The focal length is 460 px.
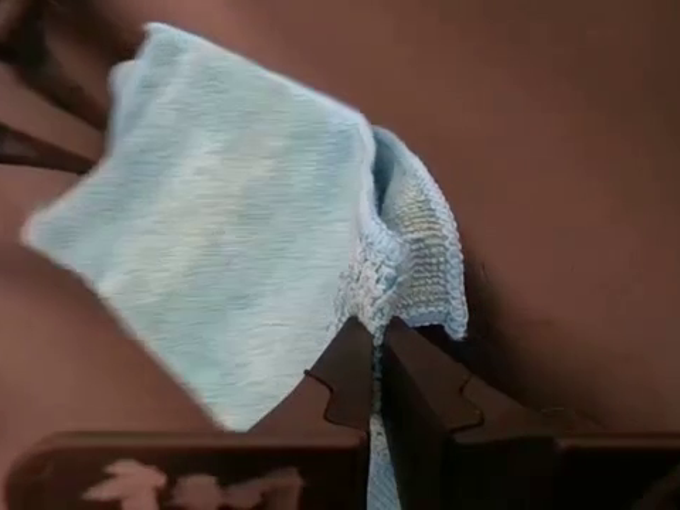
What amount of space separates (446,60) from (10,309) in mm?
293

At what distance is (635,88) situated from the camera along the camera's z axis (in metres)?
0.17

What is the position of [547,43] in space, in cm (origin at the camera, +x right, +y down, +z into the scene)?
(8.4, -8.6, 18.7)

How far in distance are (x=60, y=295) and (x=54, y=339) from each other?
0.03 metres

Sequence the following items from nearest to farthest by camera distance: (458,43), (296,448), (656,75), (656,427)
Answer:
(296,448), (656,427), (656,75), (458,43)

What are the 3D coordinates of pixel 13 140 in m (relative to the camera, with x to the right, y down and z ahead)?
(-0.175, -0.061, 0.239)

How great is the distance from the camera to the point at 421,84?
0.20 metres

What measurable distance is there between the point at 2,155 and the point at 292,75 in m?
0.16

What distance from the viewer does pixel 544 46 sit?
0.19 m

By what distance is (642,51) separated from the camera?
17.2 centimetres

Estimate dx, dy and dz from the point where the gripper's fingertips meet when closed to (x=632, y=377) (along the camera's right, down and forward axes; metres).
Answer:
(0.087, 0.020, 0.040)

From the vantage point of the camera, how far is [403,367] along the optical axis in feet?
0.26

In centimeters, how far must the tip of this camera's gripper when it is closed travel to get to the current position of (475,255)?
8.4

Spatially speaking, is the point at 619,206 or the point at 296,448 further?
the point at 619,206

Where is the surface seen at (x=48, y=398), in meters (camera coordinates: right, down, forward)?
(-0.163, 0.080, 0.248)

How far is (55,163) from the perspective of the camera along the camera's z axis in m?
0.26

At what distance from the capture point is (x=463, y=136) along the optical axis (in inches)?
7.53

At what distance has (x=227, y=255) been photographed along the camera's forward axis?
7.95 inches

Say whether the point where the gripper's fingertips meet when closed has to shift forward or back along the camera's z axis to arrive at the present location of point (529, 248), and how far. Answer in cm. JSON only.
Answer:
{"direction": "forward", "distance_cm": 6.2}

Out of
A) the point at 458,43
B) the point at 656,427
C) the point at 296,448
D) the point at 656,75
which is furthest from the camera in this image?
the point at 458,43

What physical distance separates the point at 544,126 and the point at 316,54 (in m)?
0.12

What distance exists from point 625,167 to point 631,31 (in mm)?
55

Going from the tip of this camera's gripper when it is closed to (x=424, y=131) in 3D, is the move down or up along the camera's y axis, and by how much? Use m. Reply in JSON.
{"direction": "up", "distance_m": 0.073}

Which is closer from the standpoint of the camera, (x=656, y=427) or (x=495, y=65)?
(x=656, y=427)

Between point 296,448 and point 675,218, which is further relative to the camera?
point 675,218

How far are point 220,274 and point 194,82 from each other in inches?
3.89

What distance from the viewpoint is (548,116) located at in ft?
0.59
